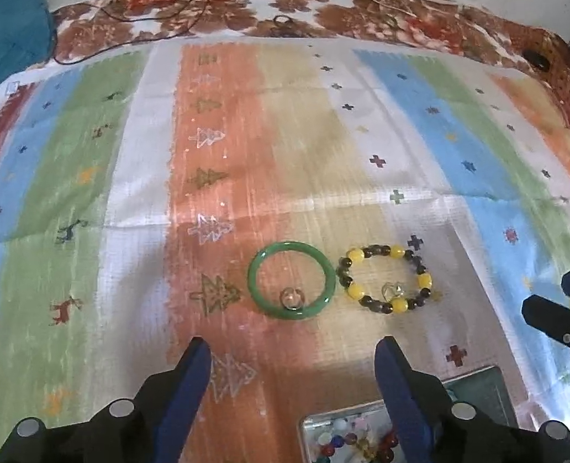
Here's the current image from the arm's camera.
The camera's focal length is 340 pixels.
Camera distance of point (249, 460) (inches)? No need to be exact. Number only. 8
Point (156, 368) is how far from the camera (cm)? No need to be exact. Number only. 22
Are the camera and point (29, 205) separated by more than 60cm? no
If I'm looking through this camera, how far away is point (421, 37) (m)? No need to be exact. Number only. 0.67
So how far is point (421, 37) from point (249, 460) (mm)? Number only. 859
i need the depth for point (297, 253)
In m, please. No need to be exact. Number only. 0.30
